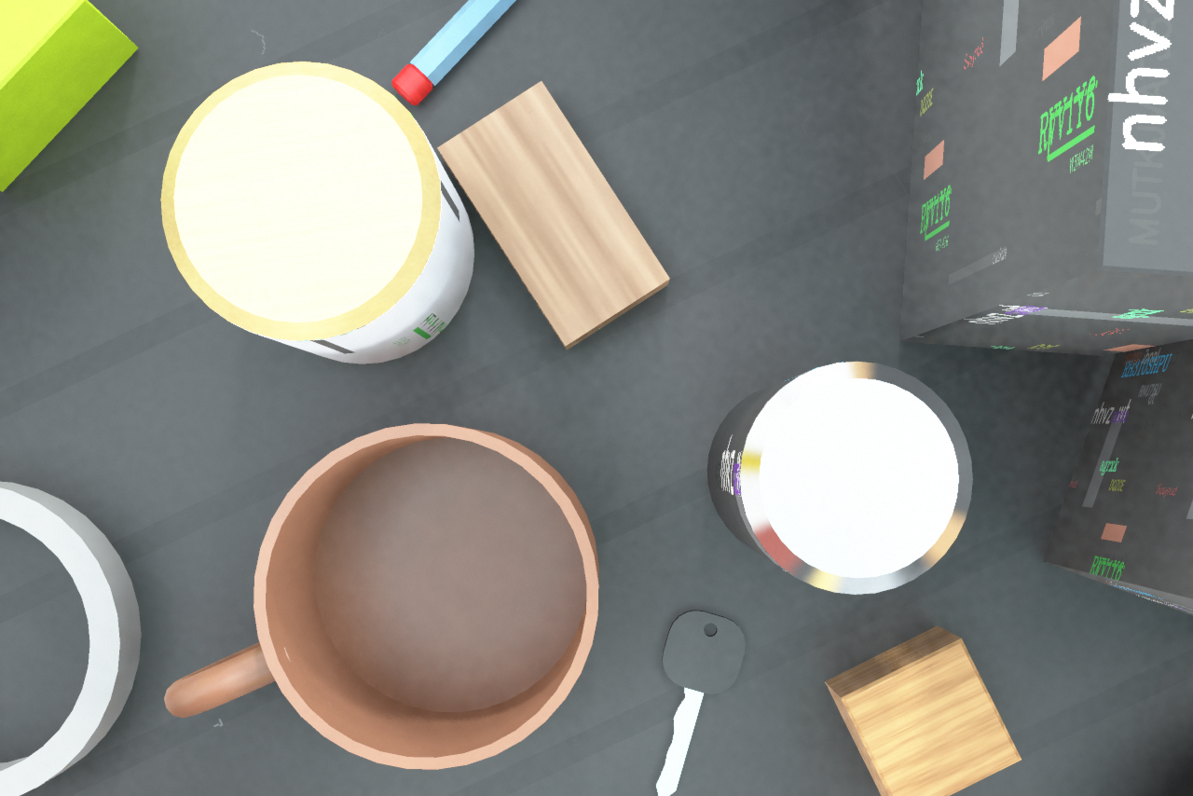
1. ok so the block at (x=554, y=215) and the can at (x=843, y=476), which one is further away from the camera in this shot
The block.
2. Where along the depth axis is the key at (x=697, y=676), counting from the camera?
~0.54 metres.
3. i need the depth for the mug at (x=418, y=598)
~0.54 metres.
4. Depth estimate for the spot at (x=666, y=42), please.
~0.55 metres.
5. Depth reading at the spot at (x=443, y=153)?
~0.53 metres.
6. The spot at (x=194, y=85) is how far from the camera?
~0.55 metres.
